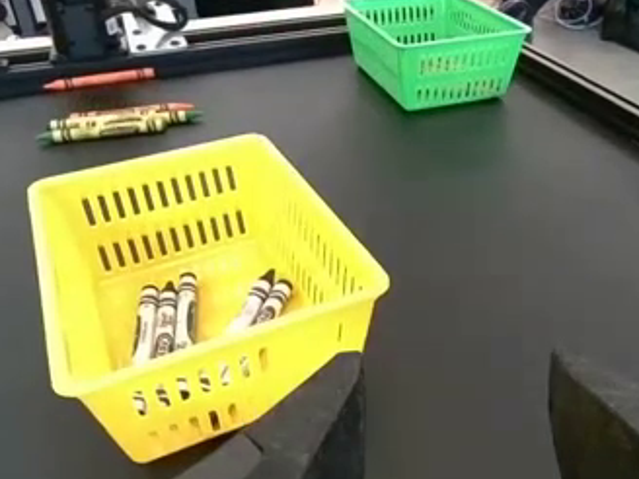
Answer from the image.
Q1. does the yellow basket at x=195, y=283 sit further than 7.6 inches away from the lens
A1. Yep.

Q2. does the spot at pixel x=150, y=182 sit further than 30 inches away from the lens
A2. Nope.

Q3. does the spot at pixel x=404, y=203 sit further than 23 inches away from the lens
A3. Nope.

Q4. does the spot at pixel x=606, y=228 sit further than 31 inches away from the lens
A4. Nope.

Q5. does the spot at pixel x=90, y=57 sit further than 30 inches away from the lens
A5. Nope.

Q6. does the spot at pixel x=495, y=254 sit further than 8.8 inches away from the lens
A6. Yep.

